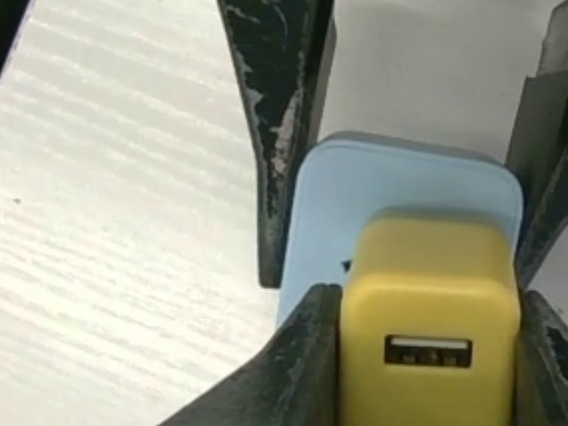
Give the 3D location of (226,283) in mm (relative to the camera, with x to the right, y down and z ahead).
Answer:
(-15, 20, 251)

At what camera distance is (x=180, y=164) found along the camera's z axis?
0.252 metres

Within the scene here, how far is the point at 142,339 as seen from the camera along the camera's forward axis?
25.4 cm

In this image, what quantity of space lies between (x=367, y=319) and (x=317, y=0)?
55 mm

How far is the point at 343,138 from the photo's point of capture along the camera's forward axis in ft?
0.539

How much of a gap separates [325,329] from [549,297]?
5.47 inches

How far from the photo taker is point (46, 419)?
0.842 feet

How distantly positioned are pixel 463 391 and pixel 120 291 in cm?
15.1

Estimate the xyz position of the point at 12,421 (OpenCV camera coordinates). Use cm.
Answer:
(-7.4, 5.8, 25.8)

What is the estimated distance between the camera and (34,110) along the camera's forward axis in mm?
257

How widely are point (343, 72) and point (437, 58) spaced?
0.027 meters

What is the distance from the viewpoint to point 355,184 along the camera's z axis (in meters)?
0.162

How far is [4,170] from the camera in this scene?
0.258 m

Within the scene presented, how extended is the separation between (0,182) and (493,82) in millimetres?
142

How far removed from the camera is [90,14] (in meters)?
0.255

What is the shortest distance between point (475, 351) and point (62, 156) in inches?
6.54

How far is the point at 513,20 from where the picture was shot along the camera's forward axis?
0.241m

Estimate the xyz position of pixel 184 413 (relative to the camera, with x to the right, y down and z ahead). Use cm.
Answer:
(-1.0, 2.1, 9.5)
